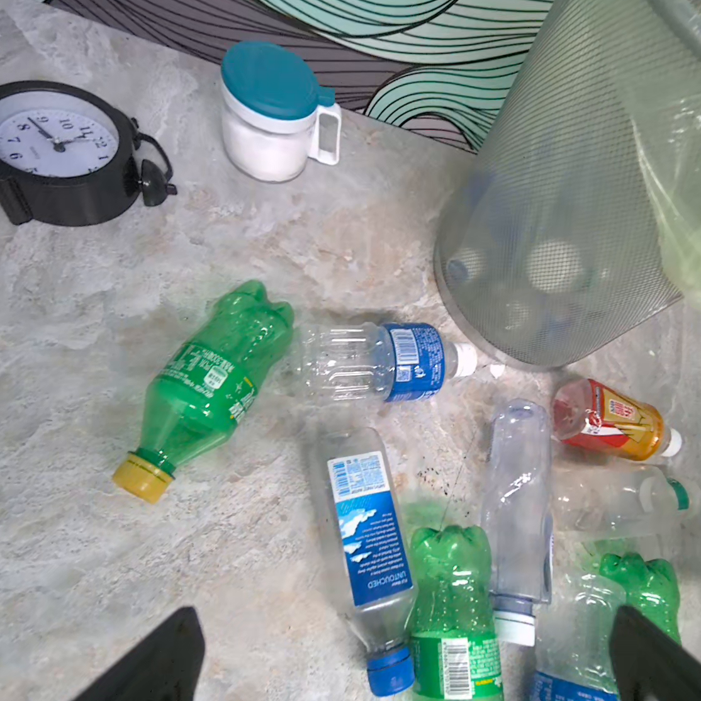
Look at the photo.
[request] Which direction, left or right, do you sweep the jar to get it farther from the gripper, as the camera sees it?
[reply] left
[request] If we want the black clock and the jar less likely to touch, which way should the jar be nudged sideways in the picture, left or right?
[reply] right
[request] To swap the green bottle at pixel (203,389) and the black clock, which way should someone at the camera slide the green bottle at pixel (203,389), right or left?
[reply] left
